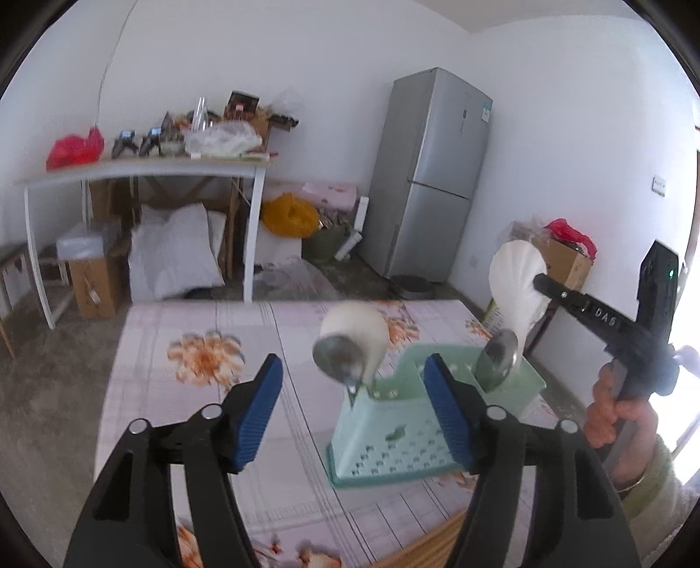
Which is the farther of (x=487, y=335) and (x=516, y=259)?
(x=487, y=335)

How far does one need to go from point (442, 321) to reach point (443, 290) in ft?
5.078

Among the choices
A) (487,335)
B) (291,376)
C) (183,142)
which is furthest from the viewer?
(183,142)

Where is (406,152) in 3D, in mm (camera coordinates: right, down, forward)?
(386, -978, 1648)

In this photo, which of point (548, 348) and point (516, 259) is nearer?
point (516, 259)

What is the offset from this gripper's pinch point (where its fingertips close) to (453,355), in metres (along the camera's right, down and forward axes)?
(0.094, 0.021, 0.096)

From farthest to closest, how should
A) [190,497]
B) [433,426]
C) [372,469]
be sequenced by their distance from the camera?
[372,469]
[433,426]
[190,497]

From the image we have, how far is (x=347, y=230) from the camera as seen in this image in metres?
2.019

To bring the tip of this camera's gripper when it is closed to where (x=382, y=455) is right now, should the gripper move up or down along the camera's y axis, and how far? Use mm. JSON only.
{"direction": "down", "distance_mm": 91}

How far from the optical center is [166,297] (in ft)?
3.830

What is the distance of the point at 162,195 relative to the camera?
1350 mm

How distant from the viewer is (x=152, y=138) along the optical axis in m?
0.849

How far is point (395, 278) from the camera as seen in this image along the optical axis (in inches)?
60.14

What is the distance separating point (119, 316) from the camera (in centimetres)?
91.7

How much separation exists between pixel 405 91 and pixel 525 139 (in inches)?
37.39

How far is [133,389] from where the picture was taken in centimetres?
23.3

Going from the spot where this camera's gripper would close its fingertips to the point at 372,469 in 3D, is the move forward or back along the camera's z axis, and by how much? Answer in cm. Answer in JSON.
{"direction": "forward", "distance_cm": 6.3}

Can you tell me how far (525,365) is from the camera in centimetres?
21.8

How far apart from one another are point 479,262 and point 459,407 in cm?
206.5

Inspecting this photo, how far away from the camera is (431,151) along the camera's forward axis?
60.67 inches

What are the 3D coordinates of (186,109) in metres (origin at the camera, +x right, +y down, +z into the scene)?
(-1.196, -1.346, 1.339)

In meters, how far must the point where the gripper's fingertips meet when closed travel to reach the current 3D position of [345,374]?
0.059

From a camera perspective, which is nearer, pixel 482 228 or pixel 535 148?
pixel 535 148

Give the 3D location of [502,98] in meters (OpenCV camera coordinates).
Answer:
(1.199, -1.548, 1.445)

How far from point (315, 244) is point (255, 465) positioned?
1.727 m

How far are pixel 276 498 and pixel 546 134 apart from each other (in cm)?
212.3

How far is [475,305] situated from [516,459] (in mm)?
2077
